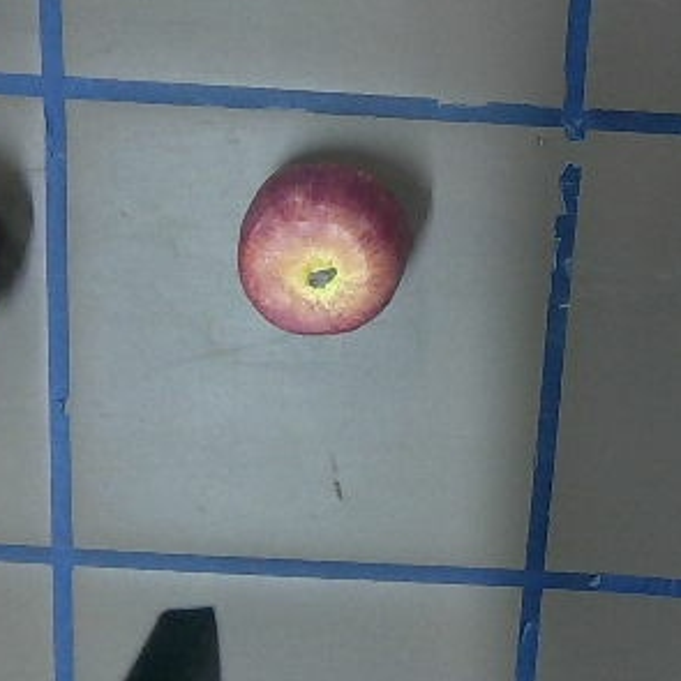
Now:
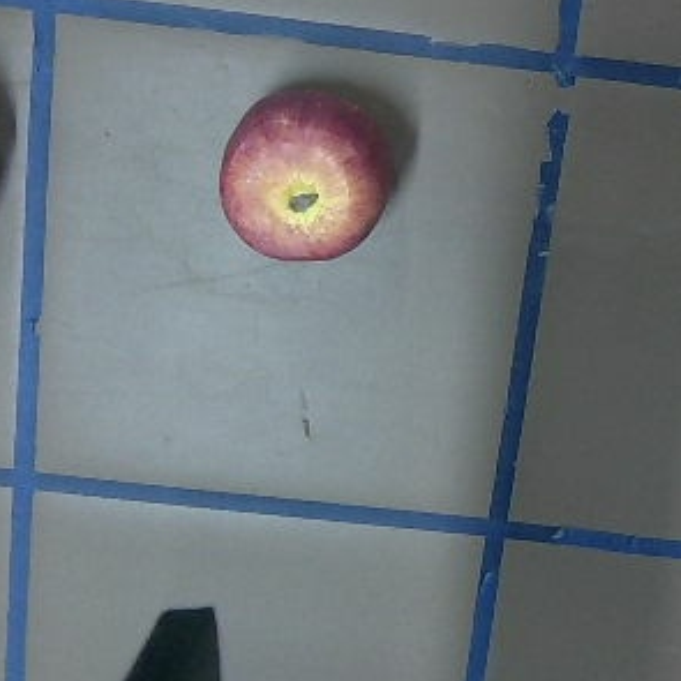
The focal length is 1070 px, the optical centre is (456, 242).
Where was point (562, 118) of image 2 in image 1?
[574, 172]
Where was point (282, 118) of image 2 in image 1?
[296, 197]
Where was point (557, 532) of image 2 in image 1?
[594, 579]
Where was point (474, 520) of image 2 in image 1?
[511, 572]
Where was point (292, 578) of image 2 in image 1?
[332, 638]
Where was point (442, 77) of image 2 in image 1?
[452, 138]
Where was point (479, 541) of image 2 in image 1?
[517, 592]
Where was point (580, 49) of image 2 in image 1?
[588, 102]
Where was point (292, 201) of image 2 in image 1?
[310, 278]
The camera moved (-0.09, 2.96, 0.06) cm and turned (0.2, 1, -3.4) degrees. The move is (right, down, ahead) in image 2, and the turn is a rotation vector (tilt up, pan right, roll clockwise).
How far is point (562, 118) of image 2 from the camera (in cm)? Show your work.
Match in image 1: (574, 172)
Lens distortion: small
Corrected for the turn = (574, 172) rotated by (-0.2, -1, 3.4) degrees = (559, 182)
Parallax in y = 182 - 118 = 64 px
Pixels from centre = 182 - 242 = -60 px
Depth = (focal length * move down - pixels from centre * move ahead) / parallax = (1070 * 2.96 - (-60) * 0.06) / 64 = (3167.2 - (-3.6)) / 64 = 3170.8 / 64 = 49.5 cm
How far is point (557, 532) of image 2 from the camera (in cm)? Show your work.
Match in image 1: (594, 579)
Lens distortion: small
Corrected for the turn = (594, 579) rotated by (-0.2, -1, 3.4) degrees = (555, 589)
Parallax in y = 589 - 532 = 57 px
Pixels from centre = 589 - 242 = 347 px
Depth = (focal length * move down - pixels from centre * move ahead) / parallax = (1070 * 2.96 - 347 * 0.06) / 57 = (3167.2 - 20.82) / 57 = 3146.38 / 57 = 55.2 cm
